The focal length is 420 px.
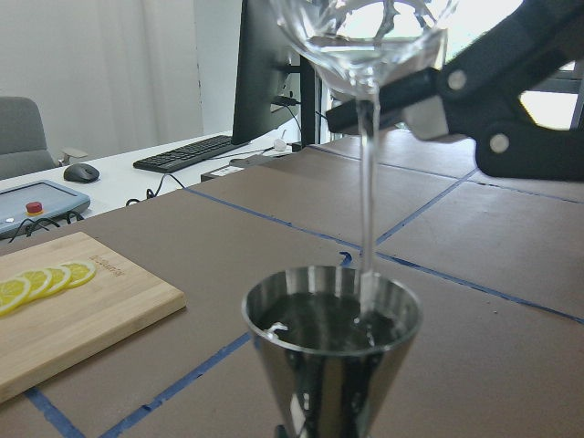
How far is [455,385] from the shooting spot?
35.8 centimetres

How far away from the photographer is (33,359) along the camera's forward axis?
0.36 m

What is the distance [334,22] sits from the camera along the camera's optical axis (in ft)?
0.36

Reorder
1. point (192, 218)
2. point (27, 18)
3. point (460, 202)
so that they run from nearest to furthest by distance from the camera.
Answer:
point (192, 218) → point (460, 202) → point (27, 18)

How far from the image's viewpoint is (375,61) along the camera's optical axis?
0.354ft

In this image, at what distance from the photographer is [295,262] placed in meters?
0.55

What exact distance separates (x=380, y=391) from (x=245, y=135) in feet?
3.07

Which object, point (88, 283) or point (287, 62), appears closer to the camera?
point (88, 283)

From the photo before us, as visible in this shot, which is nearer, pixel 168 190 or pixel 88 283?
pixel 88 283

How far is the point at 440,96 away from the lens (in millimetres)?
119

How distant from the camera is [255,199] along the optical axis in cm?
76.5

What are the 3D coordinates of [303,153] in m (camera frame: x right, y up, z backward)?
(0.027, 0.169, -1.057)

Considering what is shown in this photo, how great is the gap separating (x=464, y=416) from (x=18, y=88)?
8.593 ft

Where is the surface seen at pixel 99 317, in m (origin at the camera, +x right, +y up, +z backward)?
(-0.188, -0.093, -0.413)

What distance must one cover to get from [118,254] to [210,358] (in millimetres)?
220

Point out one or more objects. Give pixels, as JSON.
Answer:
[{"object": "steel jigger", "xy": [333, 347]}, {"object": "thin stream", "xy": [369, 182]}]

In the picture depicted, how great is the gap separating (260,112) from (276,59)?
144 mm

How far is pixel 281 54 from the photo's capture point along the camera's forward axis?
1088mm
